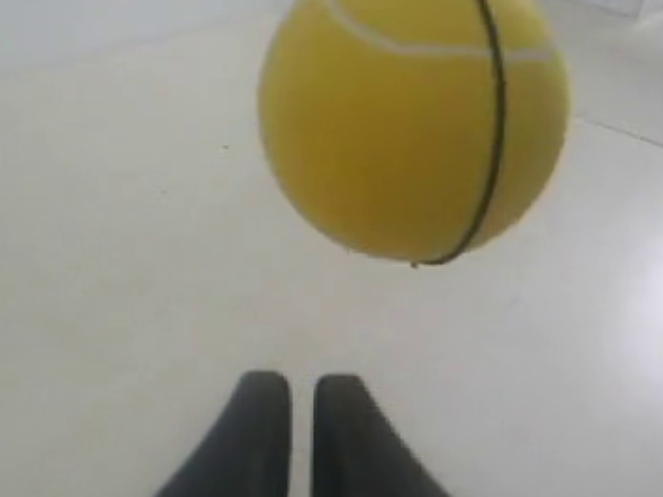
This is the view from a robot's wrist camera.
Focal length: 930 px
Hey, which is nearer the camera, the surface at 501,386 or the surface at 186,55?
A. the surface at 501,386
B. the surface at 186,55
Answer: A.
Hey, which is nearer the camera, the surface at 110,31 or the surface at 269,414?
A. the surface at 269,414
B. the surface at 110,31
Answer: A.
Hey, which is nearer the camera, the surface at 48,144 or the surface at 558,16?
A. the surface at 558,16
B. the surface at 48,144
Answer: B.
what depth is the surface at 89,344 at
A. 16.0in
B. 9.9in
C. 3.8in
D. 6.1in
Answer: A.
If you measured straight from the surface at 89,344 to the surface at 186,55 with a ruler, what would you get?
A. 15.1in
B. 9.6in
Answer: A.
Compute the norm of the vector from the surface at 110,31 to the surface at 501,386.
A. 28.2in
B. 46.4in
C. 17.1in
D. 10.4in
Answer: C.
